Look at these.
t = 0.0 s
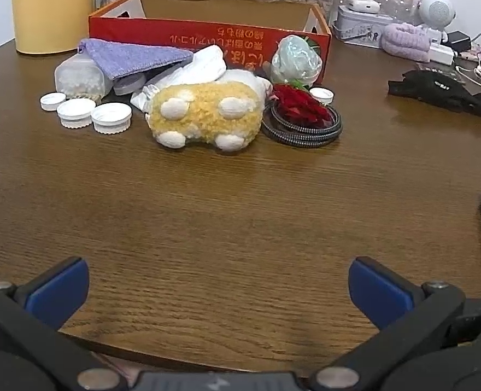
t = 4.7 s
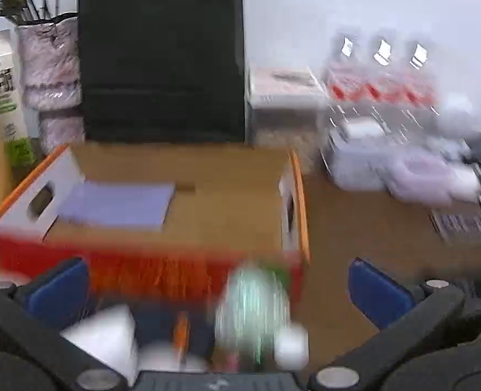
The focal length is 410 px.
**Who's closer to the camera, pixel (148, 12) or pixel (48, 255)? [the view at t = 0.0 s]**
pixel (48, 255)

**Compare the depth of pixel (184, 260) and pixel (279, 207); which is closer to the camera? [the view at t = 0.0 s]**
pixel (184, 260)

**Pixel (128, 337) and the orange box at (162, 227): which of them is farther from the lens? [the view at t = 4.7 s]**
the orange box at (162, 227)

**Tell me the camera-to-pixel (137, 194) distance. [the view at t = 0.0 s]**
about 31.2 centimetres

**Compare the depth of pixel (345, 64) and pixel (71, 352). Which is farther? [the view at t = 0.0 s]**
pixel (345, 64)

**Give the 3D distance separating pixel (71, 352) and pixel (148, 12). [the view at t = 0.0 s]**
about 73.5 centimetres

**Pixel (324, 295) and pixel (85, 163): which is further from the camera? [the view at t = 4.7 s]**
pixel (85, 163)

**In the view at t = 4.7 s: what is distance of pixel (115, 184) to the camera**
about 56.8 centimetres

